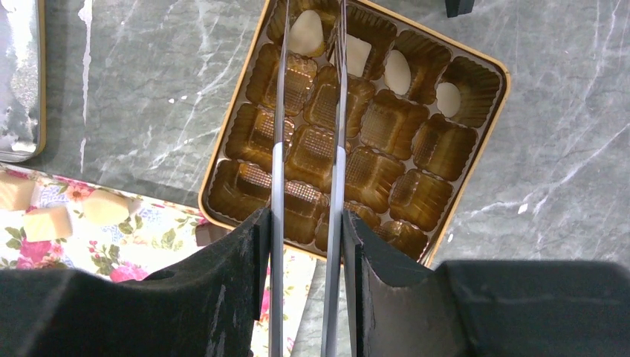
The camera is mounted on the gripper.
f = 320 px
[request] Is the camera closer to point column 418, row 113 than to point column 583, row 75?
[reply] Yes.
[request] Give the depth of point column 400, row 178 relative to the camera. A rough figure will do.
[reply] 242 mm.
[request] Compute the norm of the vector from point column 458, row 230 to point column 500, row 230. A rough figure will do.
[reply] 43 mm.
